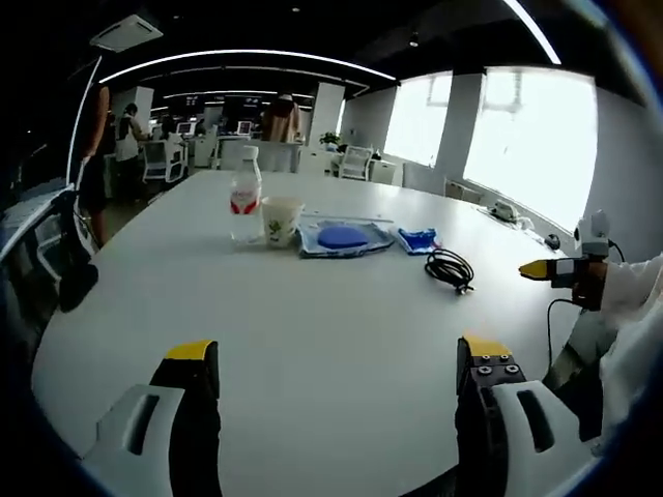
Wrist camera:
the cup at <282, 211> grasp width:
0.06m
